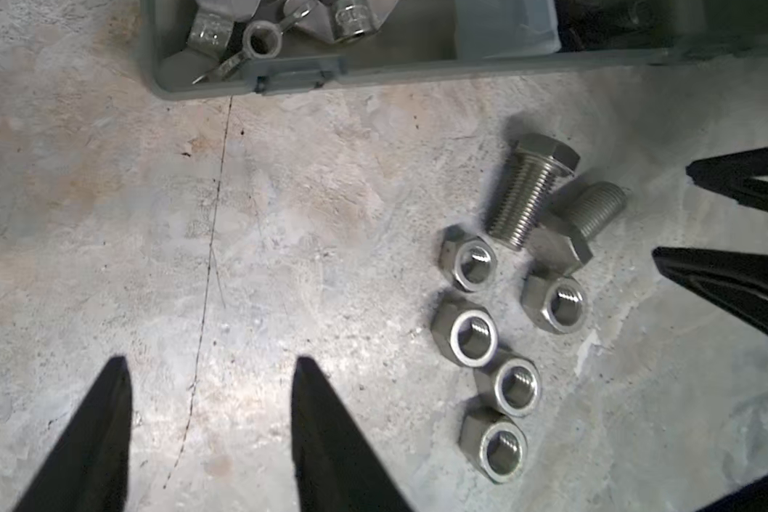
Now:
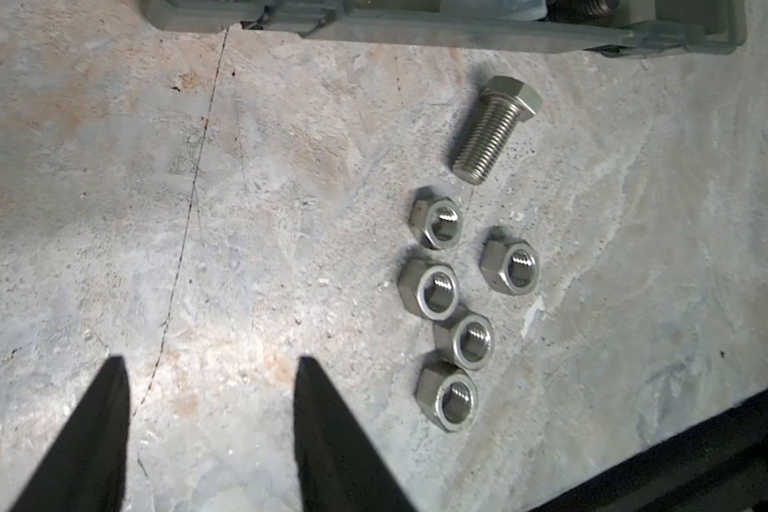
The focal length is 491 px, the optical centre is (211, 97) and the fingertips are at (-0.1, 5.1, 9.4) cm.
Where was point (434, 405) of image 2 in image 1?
[479, 456]
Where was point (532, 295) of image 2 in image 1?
[584, 330]
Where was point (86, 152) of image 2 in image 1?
[103, 226]
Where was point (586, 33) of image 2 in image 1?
[615, 57]
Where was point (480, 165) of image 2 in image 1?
[518, 230]
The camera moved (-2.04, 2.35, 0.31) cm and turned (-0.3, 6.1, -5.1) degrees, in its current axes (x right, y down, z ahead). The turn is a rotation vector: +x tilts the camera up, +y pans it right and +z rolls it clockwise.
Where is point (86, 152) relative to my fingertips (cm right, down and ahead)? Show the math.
Same point in image 1: (103, 226)
Lens distortion: small, but non-square pixels can throw off triangulation
Depth by eye ≈ 19.6 cm
Right of the camera = (x − centre x) × depth ÷ focal length = (86 − 211) × 19.6 ÷ 491 = -5.0 cm
Down from the camera = (y − centre y) × depth ÷ focal length = (152 − 97) × 19.6 ÷ 491 = 2.2 cm
Offset = (right, down, depth) − fingertips = (-5.0, 2.2, 19.6) − (-0.1, 5.1, 9.4) = (-4.9, -2.9, 10.2) cm
Would the fingertips close on that exact spot? no
